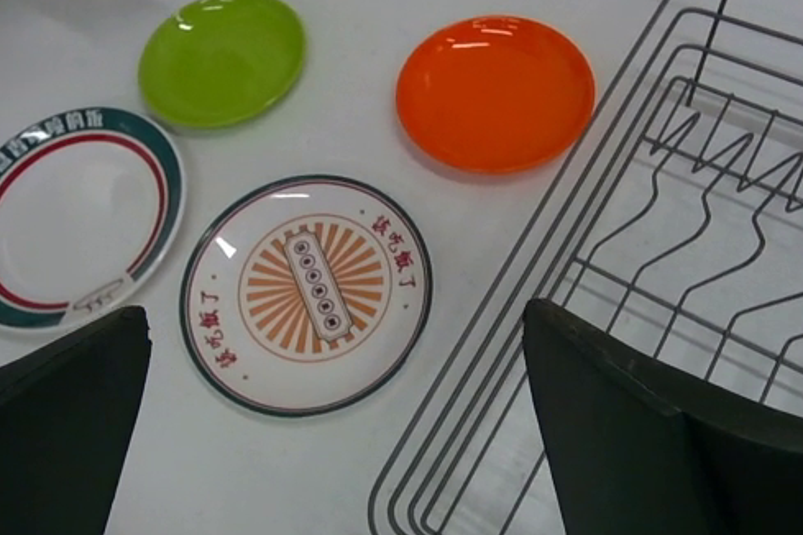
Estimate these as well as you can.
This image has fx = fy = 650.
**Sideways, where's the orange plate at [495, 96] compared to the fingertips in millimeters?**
115 millimeters to the right

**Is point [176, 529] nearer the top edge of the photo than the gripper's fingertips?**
no

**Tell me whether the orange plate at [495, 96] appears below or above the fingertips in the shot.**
above

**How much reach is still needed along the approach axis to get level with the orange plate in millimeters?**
330 millimeters

